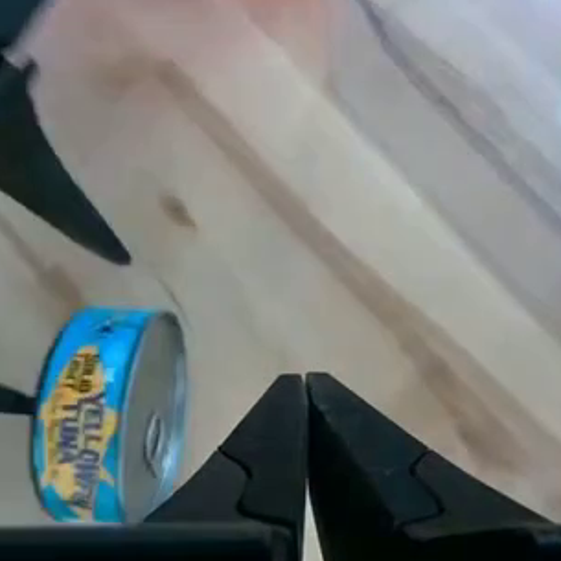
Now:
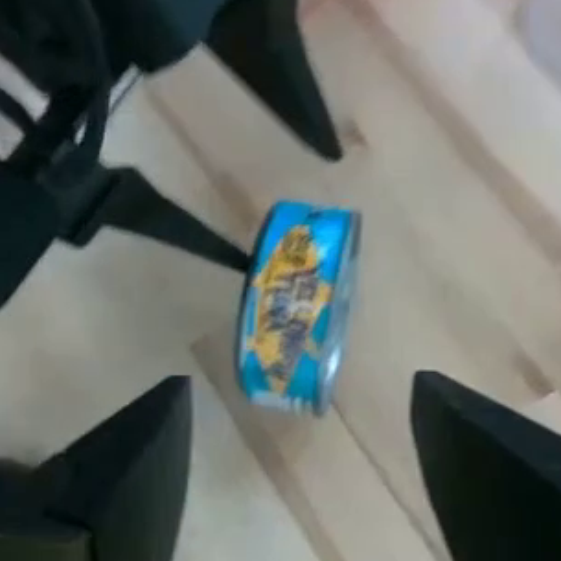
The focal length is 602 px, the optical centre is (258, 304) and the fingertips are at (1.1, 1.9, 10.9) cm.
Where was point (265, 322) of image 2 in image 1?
[57, 455]
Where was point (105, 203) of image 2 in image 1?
out of view
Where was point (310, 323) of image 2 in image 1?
[101, 452]
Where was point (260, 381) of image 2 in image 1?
[65, 510]
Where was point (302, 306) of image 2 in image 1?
[91, 434]
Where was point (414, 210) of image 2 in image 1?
[246, 287]
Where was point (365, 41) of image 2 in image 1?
[182, 116]
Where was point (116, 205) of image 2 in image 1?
out of view
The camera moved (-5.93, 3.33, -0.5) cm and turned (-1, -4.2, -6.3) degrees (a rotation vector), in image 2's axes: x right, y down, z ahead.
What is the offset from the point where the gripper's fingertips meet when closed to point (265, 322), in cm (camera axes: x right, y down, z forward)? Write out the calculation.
In image 1: (57, 455)
Lens distortion: small
Without the rotation = (57, 455) rotated by (1, 4.2, 6.3) degrees = (91, 421)
Parallax in x = 91 - 265 = -174 px
Pixels from centre = 91 - 258 = -167 px
Depth = (focal length * move right - pixels from centre * move ahead) / parallax = (602 * (-5.93) - (-167) * (-0.5)) / (-174) = (-3569.86 - 83.5) / (-174) = -3653.36 / (-174) = 21.0 cm
Right of the camera = (x - centre x) * depth / focal length = (265 - 258) * 21.0 / 602 = 0.2 cm
Down from the camera = (y - centre y) * depth / focal length = (322 - 304) * 21.0 / 602 = 0.6 cm
From the fingertips = (right, down, depth) - fingertips = (0.2, 0.6, 21.0) - (1.1, 1.9, 10.9) = (-0.9, -1.3, 10.1) cm
Would closing now pinch that exact spot? no
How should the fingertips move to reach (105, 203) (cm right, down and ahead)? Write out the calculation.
In image 1: out of view, so can't triangulate
Depth: about 17.8 cm
Right of the camera = (x - centre x) * depth / focal length = (105 - 258) * 17.8 / 602 = -4.5 cm
Down from the camera = (y - centre y) * depth / focal length = (203 - 304) * 17.8 / 602 = -3.0 cm
From the fingertips = (right, down, depth) - fingertips = (-4.5, -3.0, 17.8) - (1.1, 1.9, 10.9) = (-5.6, -4.9, 6.9) cm
Would closing now pinch that exact spot? no
